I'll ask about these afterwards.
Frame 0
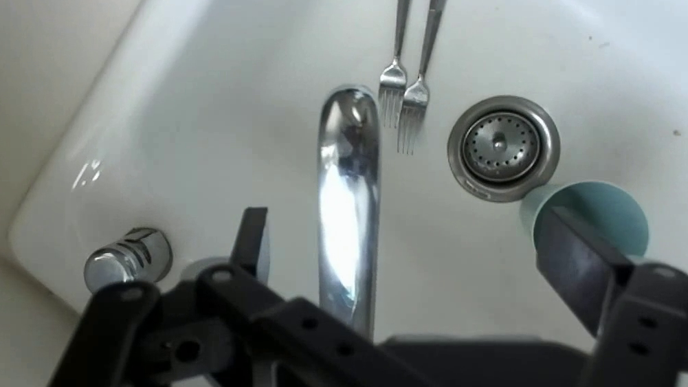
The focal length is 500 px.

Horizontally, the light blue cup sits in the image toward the right.
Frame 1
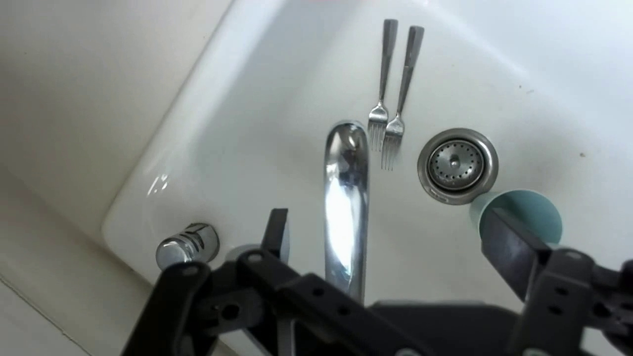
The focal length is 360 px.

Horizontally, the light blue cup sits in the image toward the right.
